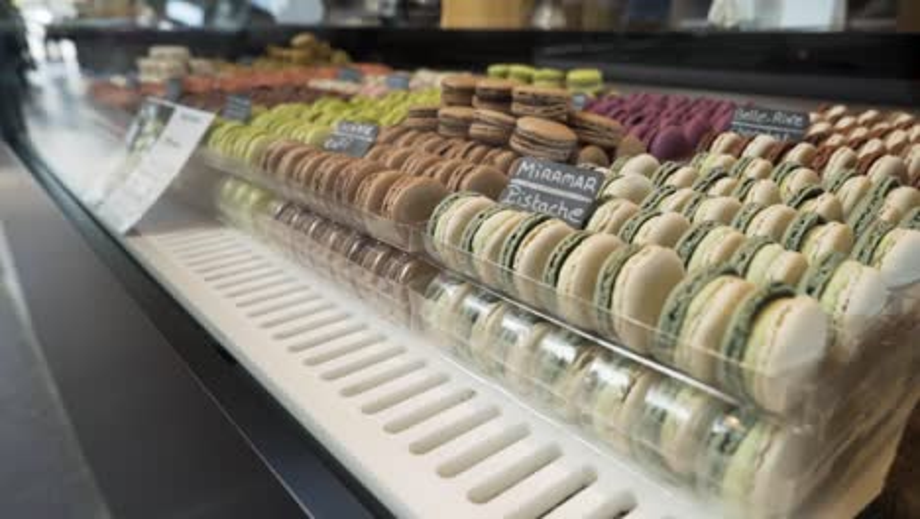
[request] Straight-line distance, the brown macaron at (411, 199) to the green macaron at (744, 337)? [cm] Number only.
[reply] 23.2
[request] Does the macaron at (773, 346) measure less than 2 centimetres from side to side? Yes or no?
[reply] no
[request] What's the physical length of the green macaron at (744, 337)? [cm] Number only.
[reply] 4.5
